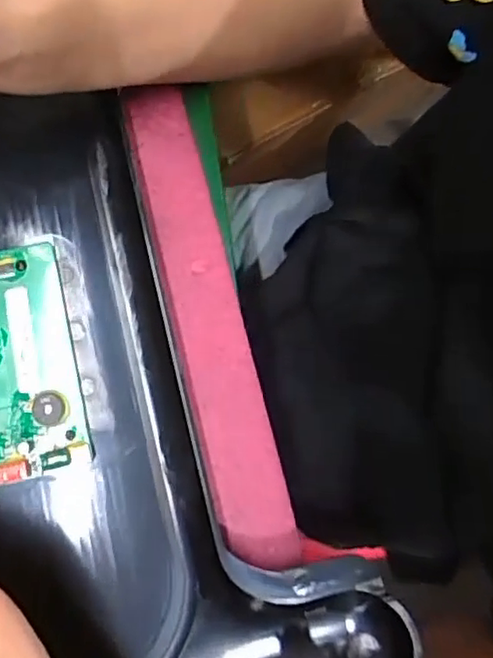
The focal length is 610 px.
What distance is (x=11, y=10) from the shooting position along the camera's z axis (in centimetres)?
19.8

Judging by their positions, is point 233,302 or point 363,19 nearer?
point 233,302

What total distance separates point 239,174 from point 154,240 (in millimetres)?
678

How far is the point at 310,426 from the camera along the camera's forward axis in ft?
1.505

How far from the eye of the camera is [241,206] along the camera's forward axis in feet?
1.882

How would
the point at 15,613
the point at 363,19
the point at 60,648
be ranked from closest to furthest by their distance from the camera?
the point at 15,613
the point at 60,648
the point at 363,19

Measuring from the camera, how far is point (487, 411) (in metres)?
0.391

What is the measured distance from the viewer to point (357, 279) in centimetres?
45.0

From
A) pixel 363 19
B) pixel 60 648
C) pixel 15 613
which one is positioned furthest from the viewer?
pixel 363 19

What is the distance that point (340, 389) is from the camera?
1.481 ft

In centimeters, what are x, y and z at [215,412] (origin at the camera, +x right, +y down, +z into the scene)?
(-1.6, 3.8, 30.1)

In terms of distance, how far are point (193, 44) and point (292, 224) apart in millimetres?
272

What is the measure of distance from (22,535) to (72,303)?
0.354ft

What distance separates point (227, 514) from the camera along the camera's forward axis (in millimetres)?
296

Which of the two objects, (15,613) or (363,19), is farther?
(363,19)

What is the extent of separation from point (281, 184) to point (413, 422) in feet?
0.818

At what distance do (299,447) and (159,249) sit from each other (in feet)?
0.706

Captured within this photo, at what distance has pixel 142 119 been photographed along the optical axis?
12.06 inches

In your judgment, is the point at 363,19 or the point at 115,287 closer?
the point at 115,287

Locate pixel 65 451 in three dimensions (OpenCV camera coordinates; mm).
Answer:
(-83, 54, 277)

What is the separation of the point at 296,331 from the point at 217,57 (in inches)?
9.35

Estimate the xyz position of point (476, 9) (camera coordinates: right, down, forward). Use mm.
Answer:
(107, -152, 285)

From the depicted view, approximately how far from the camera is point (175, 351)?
30.2 centimetres
